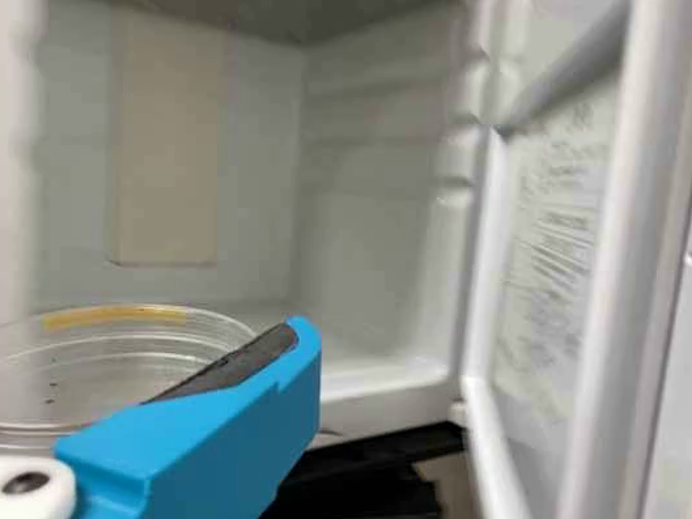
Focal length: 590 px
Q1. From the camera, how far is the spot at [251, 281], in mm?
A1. 600

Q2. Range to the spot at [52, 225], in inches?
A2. 20.4

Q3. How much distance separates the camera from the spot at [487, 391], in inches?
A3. 15.2

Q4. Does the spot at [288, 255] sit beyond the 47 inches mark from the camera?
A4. no

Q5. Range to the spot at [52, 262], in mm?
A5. 523

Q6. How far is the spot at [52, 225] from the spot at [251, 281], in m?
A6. 0.184

